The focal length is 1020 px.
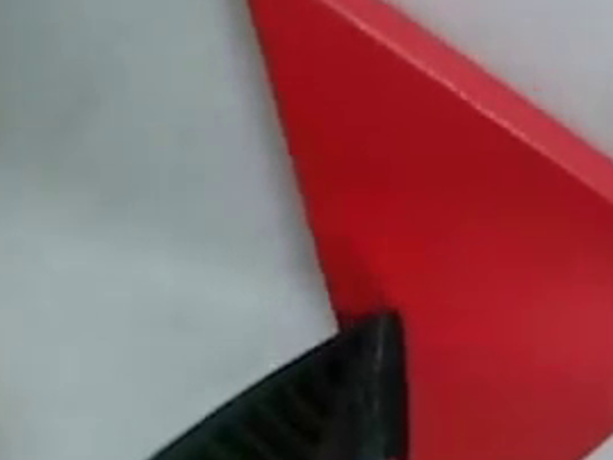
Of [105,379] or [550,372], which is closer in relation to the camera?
[550,372]

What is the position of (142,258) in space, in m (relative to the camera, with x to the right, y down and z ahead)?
(-0.019, 0.003, 0.128)

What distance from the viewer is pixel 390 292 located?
11.9cm

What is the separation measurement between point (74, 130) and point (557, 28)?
2.17 inches

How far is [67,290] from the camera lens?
133 millimetres

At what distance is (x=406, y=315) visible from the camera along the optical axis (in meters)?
0.120

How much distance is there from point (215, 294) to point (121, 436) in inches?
1.15

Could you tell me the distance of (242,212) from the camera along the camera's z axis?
0.397 ft

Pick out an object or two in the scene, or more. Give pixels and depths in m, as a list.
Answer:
- red triangle (481,260): 0.113 m

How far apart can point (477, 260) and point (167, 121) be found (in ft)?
0.124

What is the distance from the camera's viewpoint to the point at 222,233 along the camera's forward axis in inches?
4.85

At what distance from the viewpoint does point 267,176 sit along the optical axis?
0.118 metres

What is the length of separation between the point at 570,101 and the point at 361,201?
2.5 cm

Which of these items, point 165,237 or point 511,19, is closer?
point 511,19

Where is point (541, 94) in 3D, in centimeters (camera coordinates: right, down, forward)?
(2.5, -1.4, 10.5)

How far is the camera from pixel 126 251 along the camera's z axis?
0.127m

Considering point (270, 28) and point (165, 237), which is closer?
point (270, 28)

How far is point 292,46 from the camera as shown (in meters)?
0.105
